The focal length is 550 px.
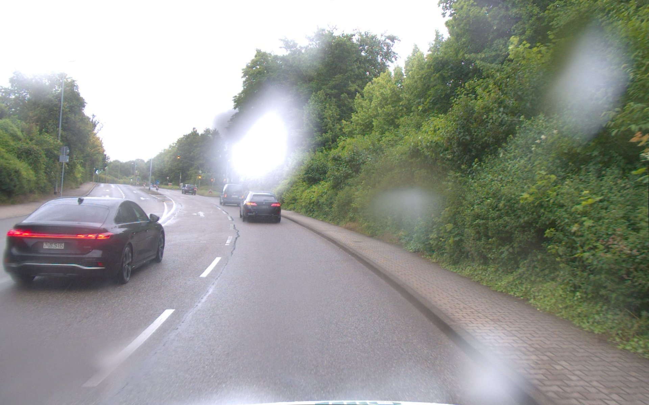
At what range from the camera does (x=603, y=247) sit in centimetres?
617

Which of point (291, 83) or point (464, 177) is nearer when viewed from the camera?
point (464, 177)

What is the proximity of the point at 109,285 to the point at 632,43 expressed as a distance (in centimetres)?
819

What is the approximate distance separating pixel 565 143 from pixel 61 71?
45.3 meters

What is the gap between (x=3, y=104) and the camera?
1580 inches

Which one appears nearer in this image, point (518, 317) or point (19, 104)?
point (518, 317)

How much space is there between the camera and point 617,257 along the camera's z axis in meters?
6.16

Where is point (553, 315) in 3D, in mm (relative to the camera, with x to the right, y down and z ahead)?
(2834, 1401, 6920)

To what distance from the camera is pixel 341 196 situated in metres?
25.9

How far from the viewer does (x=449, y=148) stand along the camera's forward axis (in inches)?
527

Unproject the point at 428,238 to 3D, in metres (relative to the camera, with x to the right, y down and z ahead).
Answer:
(2.47, 0.94, 13.65)

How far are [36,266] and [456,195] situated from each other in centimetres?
807

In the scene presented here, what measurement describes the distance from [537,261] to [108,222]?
671 cm

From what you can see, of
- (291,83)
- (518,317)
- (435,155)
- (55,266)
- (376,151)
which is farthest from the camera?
(291,83)

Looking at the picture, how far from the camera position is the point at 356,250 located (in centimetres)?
1428

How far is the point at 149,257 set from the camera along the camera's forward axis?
11.3 meters

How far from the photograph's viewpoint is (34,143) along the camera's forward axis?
38.5 metres

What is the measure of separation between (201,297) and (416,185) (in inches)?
379

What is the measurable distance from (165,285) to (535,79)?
25.3ft

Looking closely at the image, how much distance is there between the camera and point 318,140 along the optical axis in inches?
1921

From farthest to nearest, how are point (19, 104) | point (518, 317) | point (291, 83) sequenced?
1. point (291, 83)
2. point (19, 104)
3. point (518, 317)

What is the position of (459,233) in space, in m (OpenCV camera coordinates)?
(2.70, 0.68, 11.40)

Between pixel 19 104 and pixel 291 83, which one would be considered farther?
pixel 291 83
